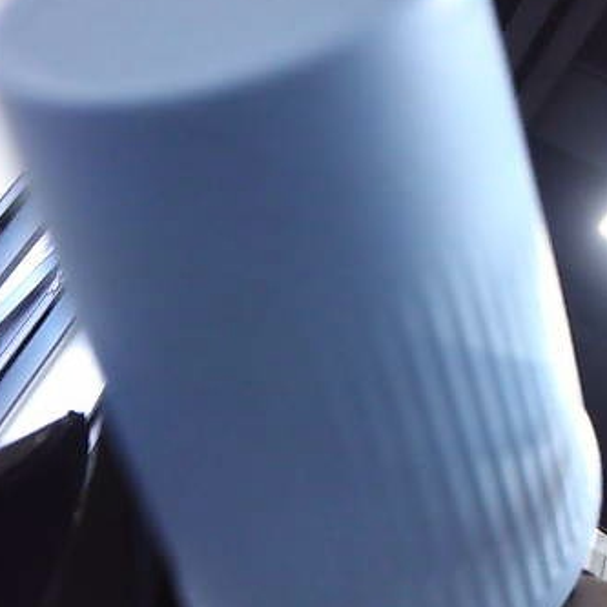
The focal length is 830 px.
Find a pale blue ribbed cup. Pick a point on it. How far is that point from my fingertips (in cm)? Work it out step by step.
Where the fingertips would meet: pixel (366, 432), depth ≈ 13.3 cm
Pale blue ribbed cup: pixel (254, 90), depth ≈ 8.2 cm
Ahead = object depth − fingertip depth = 8.2 − 13.3 = -5.1 cm
Right of the fingertips ≈ -1.1 cm
Down from the fingertips ≈ -4.4 cm
Straight-line distance = √(ahead² + right² + down²) = √((-5.1)² + (-1.1)² + (-4.4)²) = 6.8 cm
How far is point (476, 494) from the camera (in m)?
0.114
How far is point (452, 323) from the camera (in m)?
0.101
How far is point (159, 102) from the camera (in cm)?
8.2
